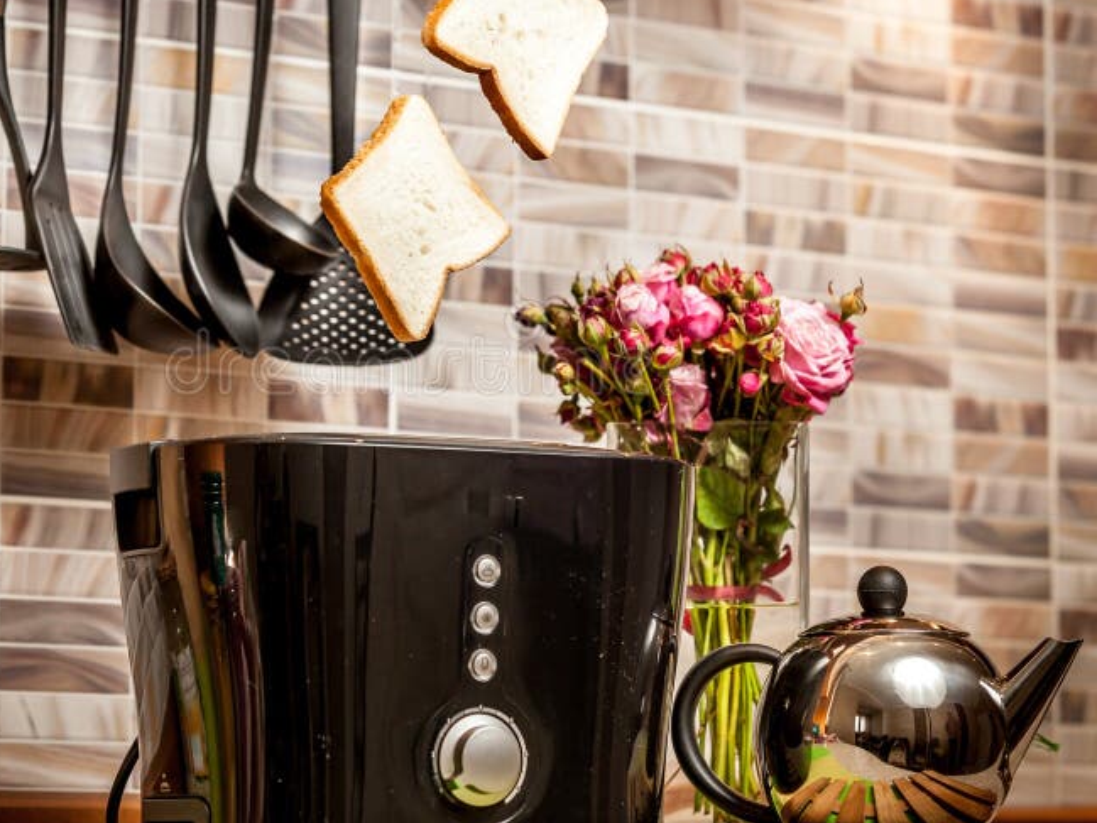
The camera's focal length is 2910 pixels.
- depth order the hanging kitchen utensil @ (337, 288) vs the black toaster @ (401, 643) - farther: hanging kitchen utensil
- camera depth of the stainless steel teapot @ (878, 725) (centimeters): 145
- the flower bouquet @ (709, 419) length (centimeters): 32
- camera-to-flower bouquet @ (709, 419) distance (centimeters): 170
- camera-to-slice of toast @ (519, 27) distance (centimeters): 153
- estimated width of the flower bouquet @ (709, 419) (centimeters): 16
